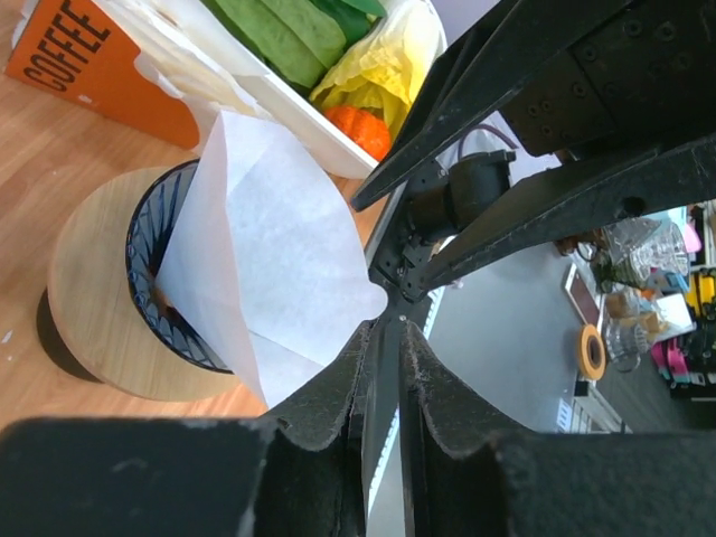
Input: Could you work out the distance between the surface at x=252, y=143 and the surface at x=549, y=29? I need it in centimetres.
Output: approximately 11.7 cm
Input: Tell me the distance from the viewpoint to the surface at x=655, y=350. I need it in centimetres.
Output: approximately 369.7 cm
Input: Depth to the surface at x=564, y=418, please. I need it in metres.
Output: approximately 0.781 m
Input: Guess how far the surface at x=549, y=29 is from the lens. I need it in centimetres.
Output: approximately 13.5 cm
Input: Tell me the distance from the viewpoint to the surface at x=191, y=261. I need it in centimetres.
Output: approximately 18.9 cm
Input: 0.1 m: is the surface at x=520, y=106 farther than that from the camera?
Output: yes
